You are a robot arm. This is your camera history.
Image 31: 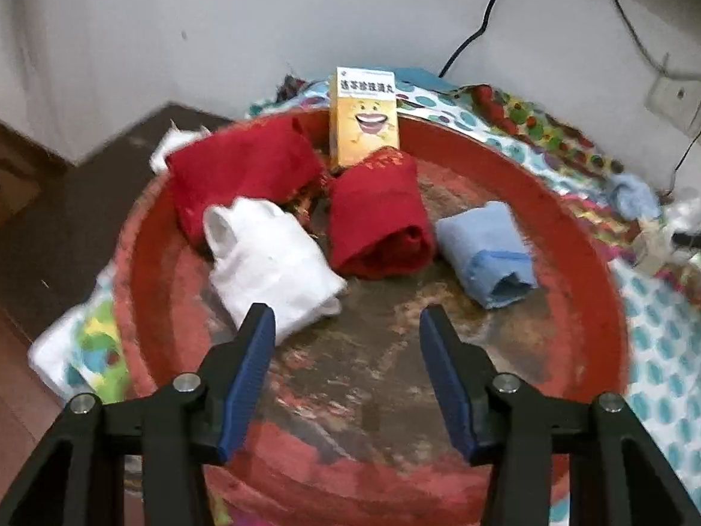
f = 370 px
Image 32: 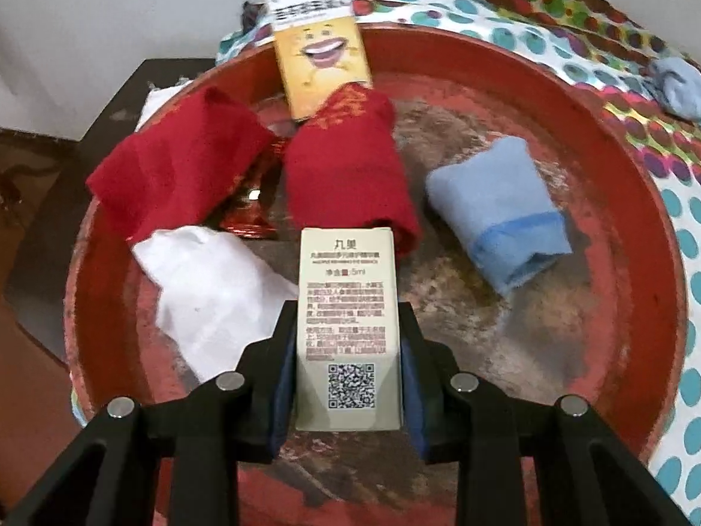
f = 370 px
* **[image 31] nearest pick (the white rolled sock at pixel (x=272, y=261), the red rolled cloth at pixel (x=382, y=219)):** white rolled sock
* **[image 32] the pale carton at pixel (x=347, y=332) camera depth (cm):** 9.6
